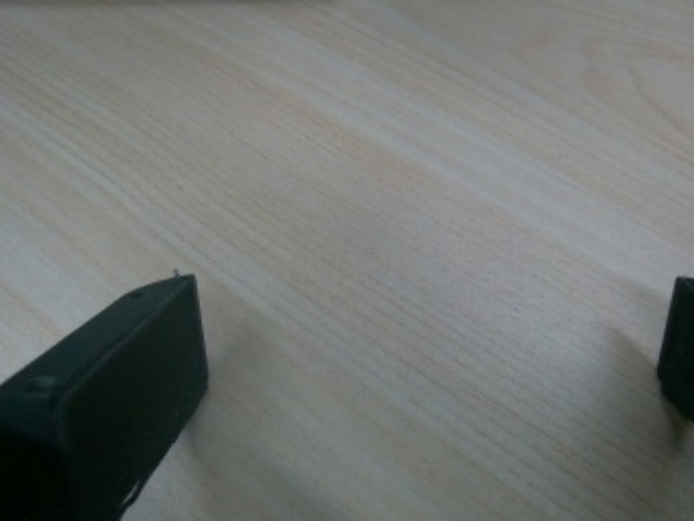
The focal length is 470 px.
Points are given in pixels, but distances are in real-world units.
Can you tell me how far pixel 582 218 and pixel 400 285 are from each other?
1.90 inches

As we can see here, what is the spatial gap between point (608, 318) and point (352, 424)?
6.0cm

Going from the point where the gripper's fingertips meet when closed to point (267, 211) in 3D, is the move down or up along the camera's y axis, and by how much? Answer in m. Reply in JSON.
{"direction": "up", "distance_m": 0.018}

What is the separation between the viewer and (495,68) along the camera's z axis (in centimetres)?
13.5

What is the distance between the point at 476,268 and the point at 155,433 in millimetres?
72

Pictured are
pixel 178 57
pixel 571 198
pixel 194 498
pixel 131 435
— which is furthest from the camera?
pixel 178 57

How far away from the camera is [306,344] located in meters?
0.102

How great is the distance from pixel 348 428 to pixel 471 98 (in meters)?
0.093

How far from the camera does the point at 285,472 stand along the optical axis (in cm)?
9.1

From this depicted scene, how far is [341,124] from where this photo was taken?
5.07 inches

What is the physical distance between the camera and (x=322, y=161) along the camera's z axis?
0.124 metres

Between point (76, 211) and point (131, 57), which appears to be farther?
point (131, 57)

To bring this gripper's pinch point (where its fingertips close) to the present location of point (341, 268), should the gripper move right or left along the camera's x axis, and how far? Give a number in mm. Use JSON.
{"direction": "left", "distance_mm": 20}

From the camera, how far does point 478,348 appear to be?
0.323 ft

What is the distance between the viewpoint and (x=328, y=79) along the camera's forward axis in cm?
13.7

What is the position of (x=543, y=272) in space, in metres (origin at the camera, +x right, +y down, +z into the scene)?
(0.045, 0.003, 0.105)

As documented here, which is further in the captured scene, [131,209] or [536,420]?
[131,209]

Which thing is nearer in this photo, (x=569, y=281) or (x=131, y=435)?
(x=131, y=435)

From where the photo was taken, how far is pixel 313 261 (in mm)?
111

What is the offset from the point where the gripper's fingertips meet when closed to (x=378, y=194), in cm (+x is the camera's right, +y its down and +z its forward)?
(-1.1, -2.3, 0.7)

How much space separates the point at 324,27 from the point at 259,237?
0.076 meters

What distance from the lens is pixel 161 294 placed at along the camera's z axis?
77 millimetres

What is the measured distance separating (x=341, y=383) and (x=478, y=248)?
0.044 meters

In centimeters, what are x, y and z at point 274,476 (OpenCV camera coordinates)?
(-1.4, 4.1, 9.1)

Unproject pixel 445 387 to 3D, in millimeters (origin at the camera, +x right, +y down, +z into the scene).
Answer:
(20, 26, 95)

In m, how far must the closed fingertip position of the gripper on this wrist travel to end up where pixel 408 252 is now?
0.009

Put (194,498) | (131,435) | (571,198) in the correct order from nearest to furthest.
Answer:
1. (131,435)
2. (194,498)
3. (571,198)
